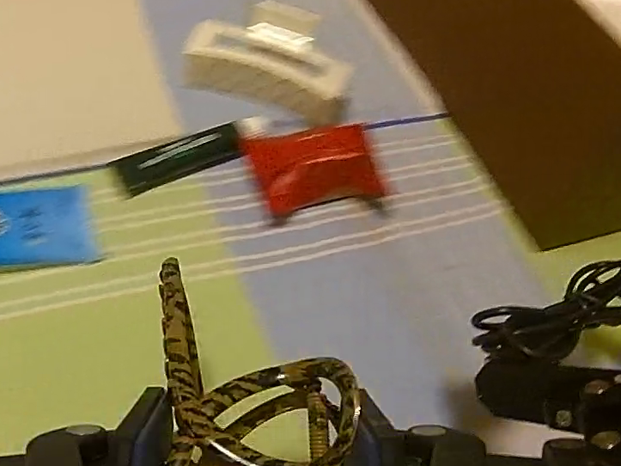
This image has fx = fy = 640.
Q: After turning this image a quarter turn clockwise, is the red packet near (x=319, y=168) below or above the dark green tube near (x=177, y=155)?
A: below
Q: Scanning the image column by column from left to right, which do you reach first, the red packet near (x=319, y=168) or the dark green tube near (x=177, y=155)?
A: the dark green tube
